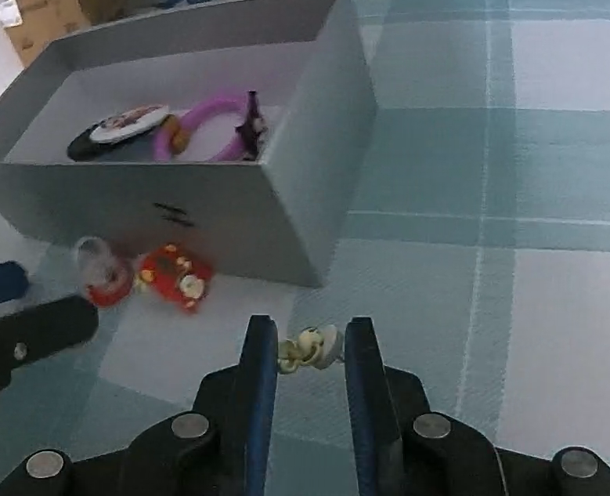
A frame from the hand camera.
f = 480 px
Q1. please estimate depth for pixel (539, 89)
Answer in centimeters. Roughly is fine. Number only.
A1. 19

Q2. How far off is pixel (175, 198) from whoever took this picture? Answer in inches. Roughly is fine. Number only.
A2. 6

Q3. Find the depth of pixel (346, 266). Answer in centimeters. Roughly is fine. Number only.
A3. 17

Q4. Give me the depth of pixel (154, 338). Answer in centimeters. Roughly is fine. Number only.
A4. 18

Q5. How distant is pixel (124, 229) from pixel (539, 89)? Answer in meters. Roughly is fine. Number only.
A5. 0.19

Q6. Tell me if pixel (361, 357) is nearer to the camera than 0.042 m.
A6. no

